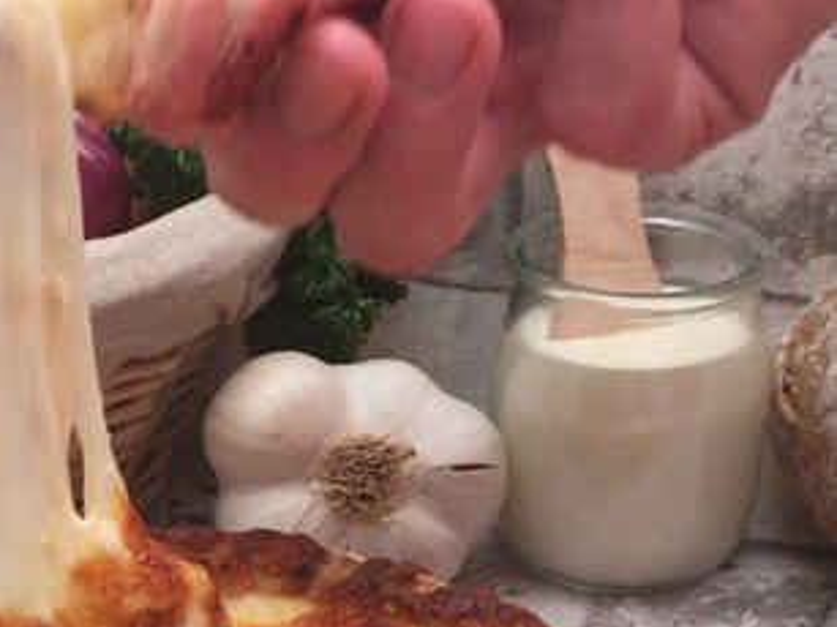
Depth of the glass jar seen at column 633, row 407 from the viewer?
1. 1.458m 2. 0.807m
2.

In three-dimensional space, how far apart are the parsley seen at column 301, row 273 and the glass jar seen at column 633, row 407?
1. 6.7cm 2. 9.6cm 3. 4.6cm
2.

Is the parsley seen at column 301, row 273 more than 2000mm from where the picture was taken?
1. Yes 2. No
2.

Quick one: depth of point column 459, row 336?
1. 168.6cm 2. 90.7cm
2.

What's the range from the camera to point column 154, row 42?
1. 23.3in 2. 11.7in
1.

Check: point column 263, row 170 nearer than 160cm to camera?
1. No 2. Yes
2.

